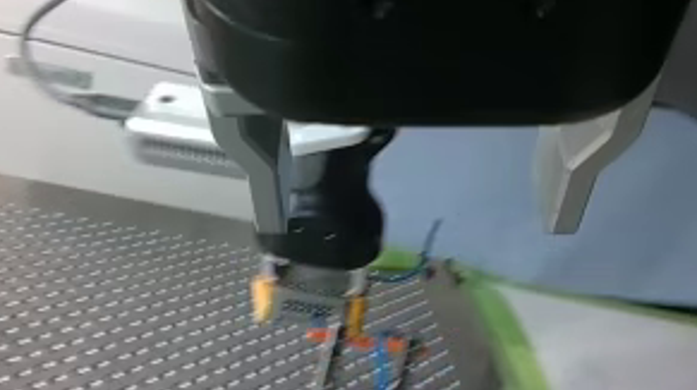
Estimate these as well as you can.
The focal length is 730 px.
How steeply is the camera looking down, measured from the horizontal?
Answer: About 20°
